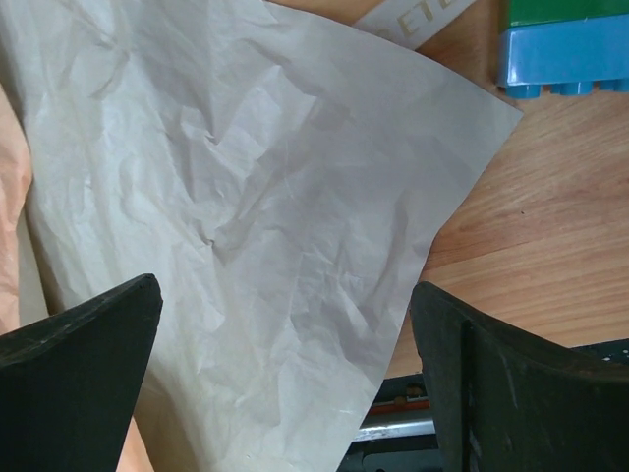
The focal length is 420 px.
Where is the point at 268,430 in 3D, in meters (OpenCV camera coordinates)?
(-0.024, 0.103, 0.222)

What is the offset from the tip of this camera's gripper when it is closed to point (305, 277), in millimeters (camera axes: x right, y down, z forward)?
(6, 3, 60)

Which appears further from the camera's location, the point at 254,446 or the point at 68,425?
the point at 254,446

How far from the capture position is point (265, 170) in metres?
0.213

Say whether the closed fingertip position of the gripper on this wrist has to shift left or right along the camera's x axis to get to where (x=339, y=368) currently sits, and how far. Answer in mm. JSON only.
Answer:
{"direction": "right", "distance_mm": 23}

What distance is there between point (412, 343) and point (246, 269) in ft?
0.316

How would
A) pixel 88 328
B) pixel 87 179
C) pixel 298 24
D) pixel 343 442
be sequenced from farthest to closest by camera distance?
pixel 87 179 > pixel 343 442 > pixel 298 24 > pixel 88 328

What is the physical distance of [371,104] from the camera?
0.620 ft

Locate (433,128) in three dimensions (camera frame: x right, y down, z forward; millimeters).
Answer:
(52, -47, 186)

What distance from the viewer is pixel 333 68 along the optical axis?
18.8cm

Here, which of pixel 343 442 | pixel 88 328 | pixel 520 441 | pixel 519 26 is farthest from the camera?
pixel 343 442

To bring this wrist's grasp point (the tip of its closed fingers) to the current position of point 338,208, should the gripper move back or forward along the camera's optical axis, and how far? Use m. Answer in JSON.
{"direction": "forward", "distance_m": 0.058}

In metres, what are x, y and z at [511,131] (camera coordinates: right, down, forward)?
(0.082, -0.044, 0.178)

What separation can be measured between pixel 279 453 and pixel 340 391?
0.051 meters

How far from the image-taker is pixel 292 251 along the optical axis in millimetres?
211

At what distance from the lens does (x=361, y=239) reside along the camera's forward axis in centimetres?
20.7

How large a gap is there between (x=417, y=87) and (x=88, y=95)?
0.520 ft

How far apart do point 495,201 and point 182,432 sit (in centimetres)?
23.8

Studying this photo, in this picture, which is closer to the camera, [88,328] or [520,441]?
[520,441]

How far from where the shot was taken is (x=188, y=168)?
0.220 metres

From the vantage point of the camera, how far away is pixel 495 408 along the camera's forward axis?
0.272 feet

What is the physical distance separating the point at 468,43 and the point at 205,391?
232 millimetres

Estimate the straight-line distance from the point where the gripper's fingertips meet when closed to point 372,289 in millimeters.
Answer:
68

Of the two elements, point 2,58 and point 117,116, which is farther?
point 2,58

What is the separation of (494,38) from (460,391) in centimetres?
14.0

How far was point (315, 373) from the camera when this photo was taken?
20.4cm

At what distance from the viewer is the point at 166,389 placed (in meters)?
0.282
